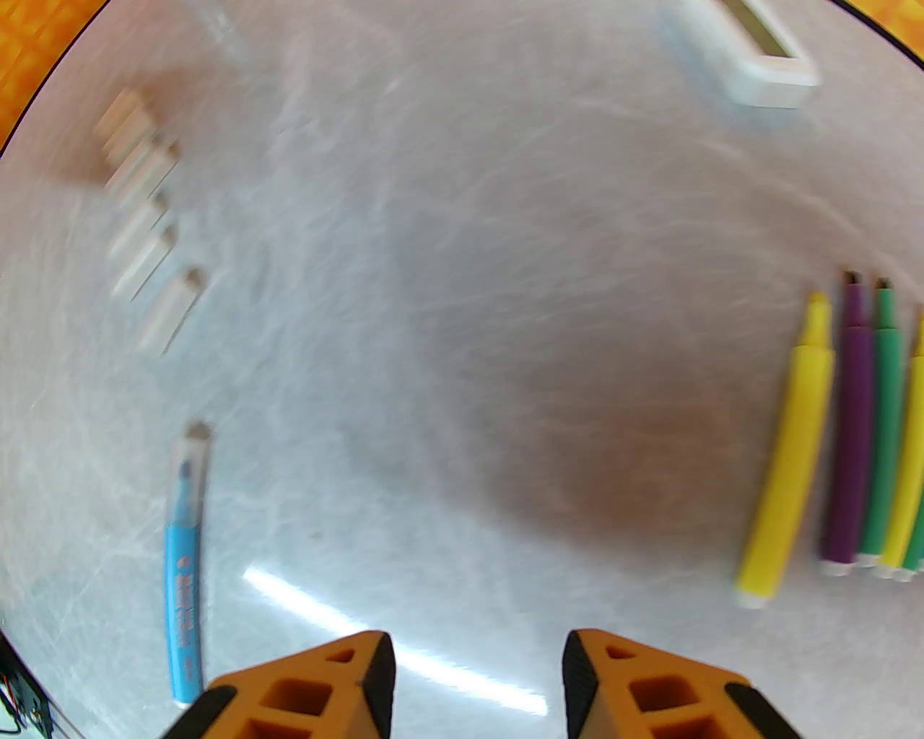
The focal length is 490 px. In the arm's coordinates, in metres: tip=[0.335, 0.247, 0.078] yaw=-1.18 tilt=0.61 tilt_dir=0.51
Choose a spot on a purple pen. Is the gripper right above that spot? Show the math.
Purple pen: pixel (855, 393)
Where the gripper would land: (491, 565)
Error right in the image: about 0.142 m
Error up in the image: about 0.055 m
Image right, in the arm's axes = (cos(yaw), sin(yaw)) = (cos(-1.18), sin(-1.18)) = (0.381, -0.925)
Image up, in the arm's axes = (-sin(yaw), cos(yaw)) = (0.925, 0.381)
Move = error right * image right + error up * image up = 0.142 * (0.381, -0.925) + 0.055 * (0.925, 0.381) = (0.105, -0.110) m
New position = tip + move = (0.335, 0.247) + (0.105, -0.110) = (0.440, 0.137) m
Distance to move = sqrt(0.105^2 + (-0.110)^2) = 0.152 m
Lined up (within 0.02 m)? 0.152 >= 0.02, so no
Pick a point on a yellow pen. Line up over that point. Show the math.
Yellow pen: pixel (787, 486)
Where the gripper would land: (491, 565)
Error right in the image: about 0.106 m
Error up in the image: about 0.023 m
Image right, in the arm's axes = (cos(yaw), sin(yaw)) = (cos(-1.18), sin(-1.18)) = (0.381, -0.925)
Image up, in the arm's axes = (-sin(yaw), cos(yaw)) = (0.925, 0.381)
Move = error right * image right + error up * image up = 0.106 * (0.381, -0.925) + 0.023 * (0.925, 0.381) = (0.062, -0.089) m
New position = tip + move = (0.335, 0.247) + (0.062, -0.089) = (0.397, 0.158) m
Distance to move = sqrt(0.062^2 + (-0.089)^2) = 0.108 m
Lined up already (within 0.02 m)? 0.108 >= 0.02, so no
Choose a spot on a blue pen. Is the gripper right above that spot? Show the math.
Blue pen: pixel (184, 506)
Where the gripper would land: (491, 565)
Error right in the image: about -0.128 m
Error up in the image: about 0.014 m
Image right, in the arm's axes = (cos(yaw), sin(yaw)) = (cos(-1.18), sin(-1.18)) = (0.381, -0.925)
Image up, in the arm's axes = (-sin(yaw), cos(yaw)) = (0.925, 0.381)
Move = error right * image right + error up * image up = -0.128 * (0.381, -0.925) + 0.014 * (0.925, 0.381) = (-0.036, 0.124) m
New position = tip + move = (0.335, 0.247) + (-0.036, 0.124) = (0.299, 0.371) m
Distance to move = sqrt((-0.036)^2 + 0.124^2) = 0.129 m
Lined up (within 0.02 m)? 0.129 >= 0.02, so no
